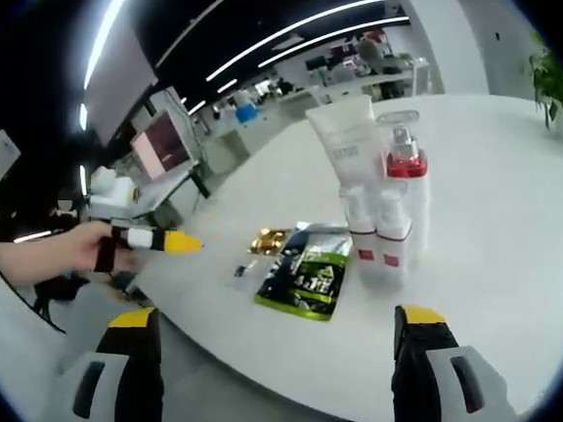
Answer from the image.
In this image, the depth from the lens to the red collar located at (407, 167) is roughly 14.5 cm.
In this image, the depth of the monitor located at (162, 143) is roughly 64.4 cm.
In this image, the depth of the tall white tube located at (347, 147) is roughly 17.5 cm.
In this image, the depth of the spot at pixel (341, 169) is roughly 19.0 cm.
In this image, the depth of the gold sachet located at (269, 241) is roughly 36.5 cm.
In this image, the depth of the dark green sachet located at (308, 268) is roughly 27.1 cm.
